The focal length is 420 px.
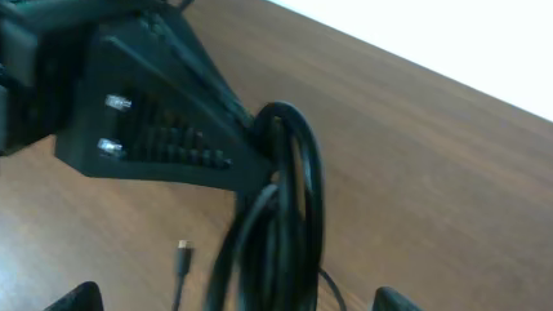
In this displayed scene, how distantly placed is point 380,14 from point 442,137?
0.747 ft

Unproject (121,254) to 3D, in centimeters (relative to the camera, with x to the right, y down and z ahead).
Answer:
(-18.6, 12.0, 49.0)

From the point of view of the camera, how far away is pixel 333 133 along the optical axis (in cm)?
60.5

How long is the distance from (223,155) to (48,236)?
449 millimetres

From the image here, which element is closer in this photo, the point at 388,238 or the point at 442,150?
the point at 388,238

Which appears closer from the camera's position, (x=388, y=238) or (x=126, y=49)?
(x=126, y=49)

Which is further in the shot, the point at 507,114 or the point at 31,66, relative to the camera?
the point at 507,114

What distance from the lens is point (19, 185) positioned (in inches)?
21.78

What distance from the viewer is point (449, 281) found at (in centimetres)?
47.0

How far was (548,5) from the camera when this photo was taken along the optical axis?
530 mm

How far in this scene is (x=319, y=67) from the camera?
69.2 centimetres

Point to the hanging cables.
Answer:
(276, 225)

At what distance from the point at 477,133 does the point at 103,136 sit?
0.563 meters

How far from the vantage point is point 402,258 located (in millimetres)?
487

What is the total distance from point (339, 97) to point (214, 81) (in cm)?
50.7

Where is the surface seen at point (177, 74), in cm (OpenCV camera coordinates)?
(-3.6, -2.9, 14.9)

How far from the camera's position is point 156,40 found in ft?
0.499

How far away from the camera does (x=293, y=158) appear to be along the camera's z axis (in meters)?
0.152
